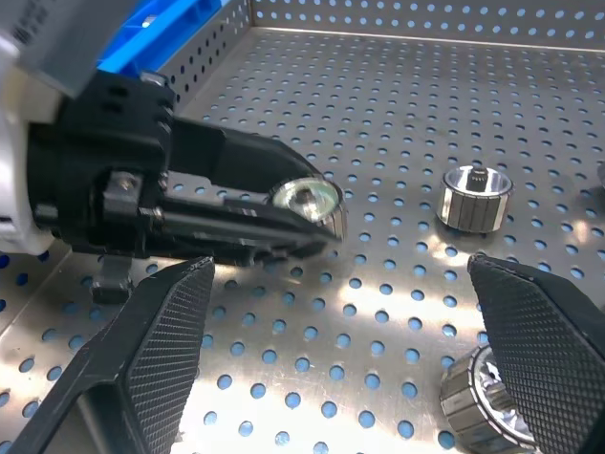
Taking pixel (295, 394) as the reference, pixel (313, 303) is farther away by 1.1 in.
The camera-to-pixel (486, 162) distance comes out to 10.6 in.
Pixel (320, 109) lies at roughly 12.5 in from the camera.
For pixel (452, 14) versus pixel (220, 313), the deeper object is pixel (452, 14).
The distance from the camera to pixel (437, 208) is 9.4 in.
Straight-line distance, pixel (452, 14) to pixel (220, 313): 14.6 in.
